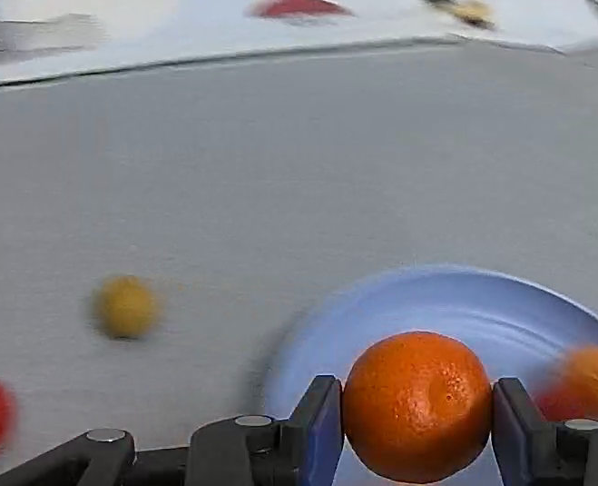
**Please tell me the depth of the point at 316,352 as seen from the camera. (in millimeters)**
291 mm.

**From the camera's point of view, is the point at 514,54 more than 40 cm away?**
Yes.

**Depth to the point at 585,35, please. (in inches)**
23.8 in.

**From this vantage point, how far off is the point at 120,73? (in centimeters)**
42.7 cm.

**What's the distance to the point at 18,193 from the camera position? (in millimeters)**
344 mm.

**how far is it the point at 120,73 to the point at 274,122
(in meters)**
0.110 m.

